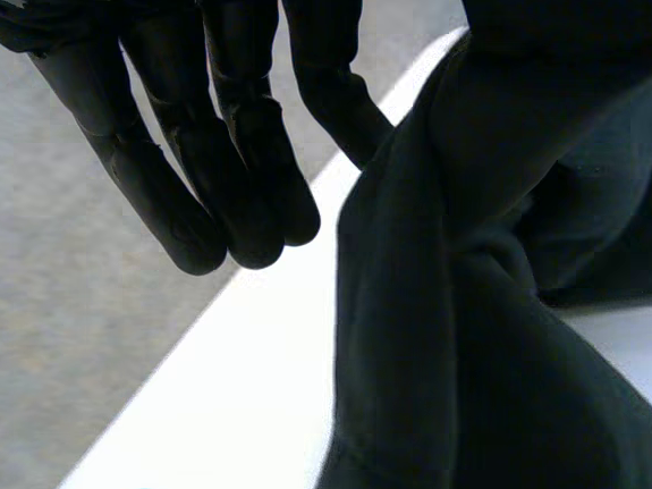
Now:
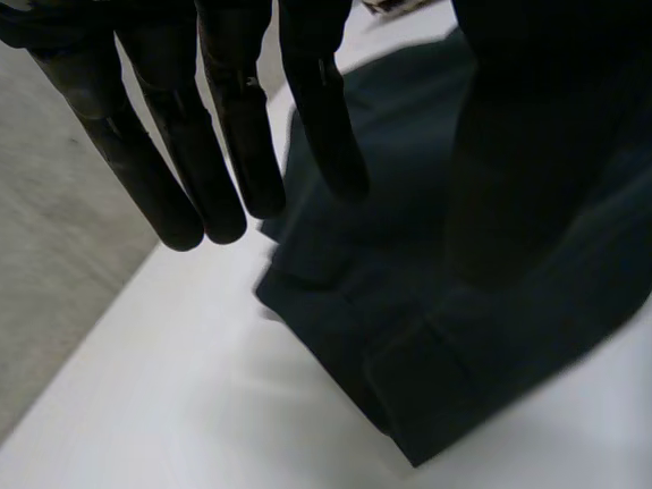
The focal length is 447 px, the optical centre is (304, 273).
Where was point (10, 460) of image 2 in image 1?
[170, 370]
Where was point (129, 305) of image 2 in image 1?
[247, 280]
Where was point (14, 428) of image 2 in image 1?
[170, 351]
